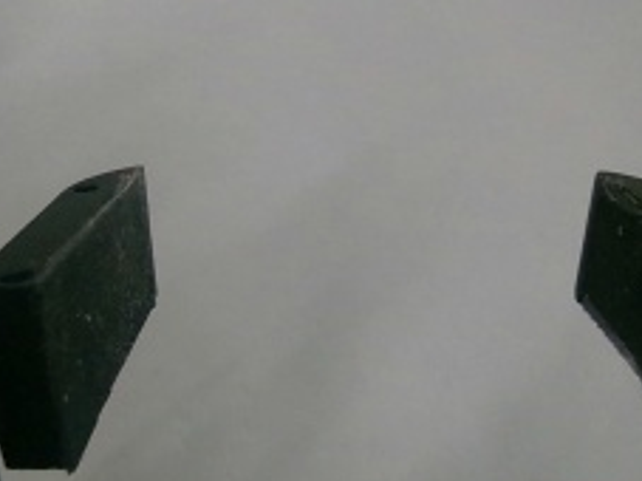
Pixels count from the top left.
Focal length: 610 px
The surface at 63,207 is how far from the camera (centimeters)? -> 9 centimeters
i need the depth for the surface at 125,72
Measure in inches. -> 8 inches
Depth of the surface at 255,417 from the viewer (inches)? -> 6 inches
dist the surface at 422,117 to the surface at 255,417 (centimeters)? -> 11 centimeters
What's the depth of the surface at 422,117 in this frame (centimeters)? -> 20 centimeters
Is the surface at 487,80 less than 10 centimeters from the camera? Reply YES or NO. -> NO
